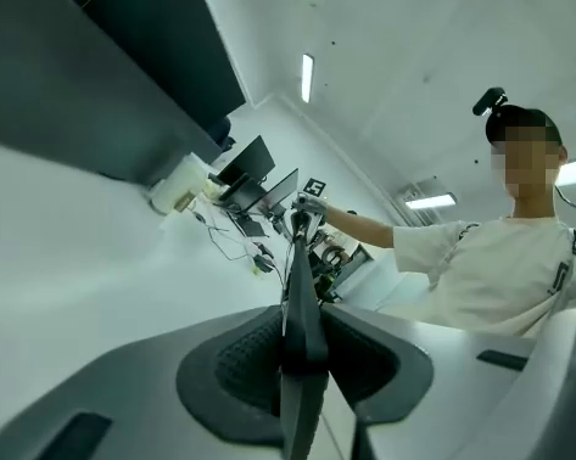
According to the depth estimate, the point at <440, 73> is 1.4 m from the camera.
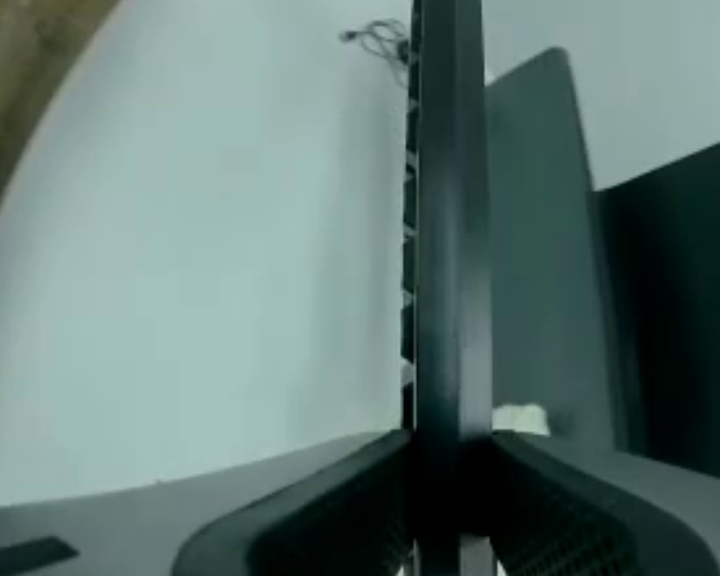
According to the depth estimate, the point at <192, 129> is 0.4 m from the camera.
